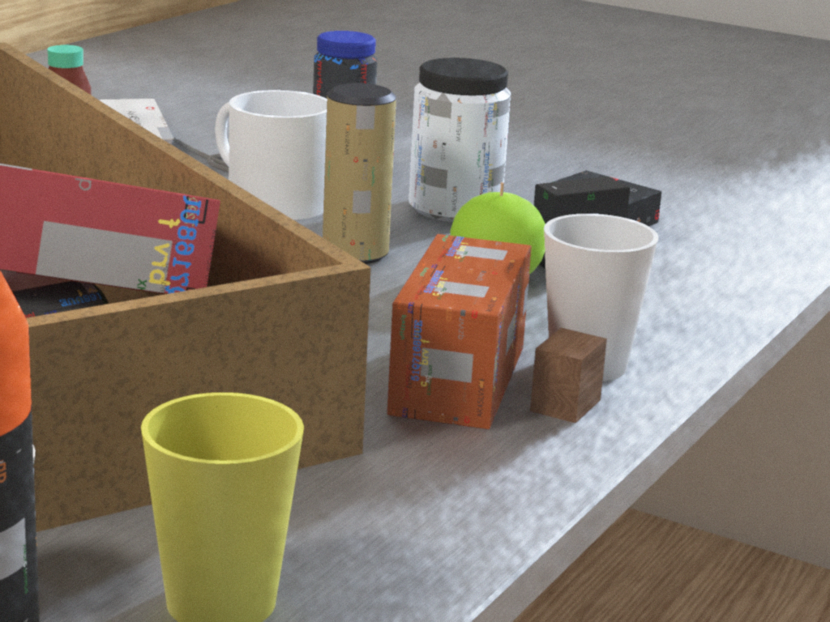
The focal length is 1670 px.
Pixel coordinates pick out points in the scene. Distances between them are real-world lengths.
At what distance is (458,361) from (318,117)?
41.0 cm

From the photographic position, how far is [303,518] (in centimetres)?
93.0

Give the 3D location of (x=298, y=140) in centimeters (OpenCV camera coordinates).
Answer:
(-9.6, -14.0, 137.6)

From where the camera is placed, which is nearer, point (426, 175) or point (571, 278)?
point (571, 278)

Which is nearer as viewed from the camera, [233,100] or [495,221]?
[495,221]

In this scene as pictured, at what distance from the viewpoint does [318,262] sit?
0.991m

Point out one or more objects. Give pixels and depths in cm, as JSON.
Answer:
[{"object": "block", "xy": [568, 375], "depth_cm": 105.4}, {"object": "can", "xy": [359, 169], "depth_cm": 127.7}]

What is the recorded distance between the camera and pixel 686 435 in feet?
3.571

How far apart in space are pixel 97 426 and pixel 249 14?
131.8 cm

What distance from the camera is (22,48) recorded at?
6.161 feet

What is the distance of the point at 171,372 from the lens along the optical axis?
913 mm

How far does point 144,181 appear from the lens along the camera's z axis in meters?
1.191

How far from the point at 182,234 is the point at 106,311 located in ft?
0.342

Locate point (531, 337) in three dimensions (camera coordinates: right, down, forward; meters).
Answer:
(0.083, 0.019, 1.191)

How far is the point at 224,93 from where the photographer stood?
5.807ft

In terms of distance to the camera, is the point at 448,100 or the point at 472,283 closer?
the point at 472,283

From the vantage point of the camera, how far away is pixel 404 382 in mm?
1048

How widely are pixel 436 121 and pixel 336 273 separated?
459 millimetres
